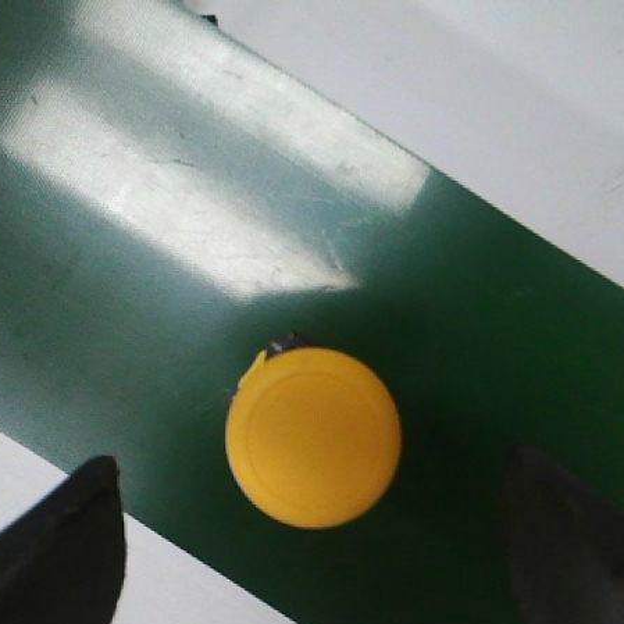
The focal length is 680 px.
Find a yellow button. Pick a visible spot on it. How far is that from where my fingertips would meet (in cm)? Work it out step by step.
Where the fingertips would meet: at (325, 505), depth ≈ 11.7 cm
Yellow button: at (314, 438), depth ≈ 14.8 cm
Ahead = object depth − fingertip depth = 14.8 − 11.7 = 3.1 cm
Right of the fingertips ≈ -0.2 cm
Down from the fingertips ≈ -0.6 cm
Distance = √(ahead² + right² + down²) = √(3.1² + (-0.2)² + (-0.6)²) = 3.2 cm
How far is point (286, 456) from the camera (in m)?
0.148
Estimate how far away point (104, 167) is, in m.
0.225
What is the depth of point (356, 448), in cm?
14.8
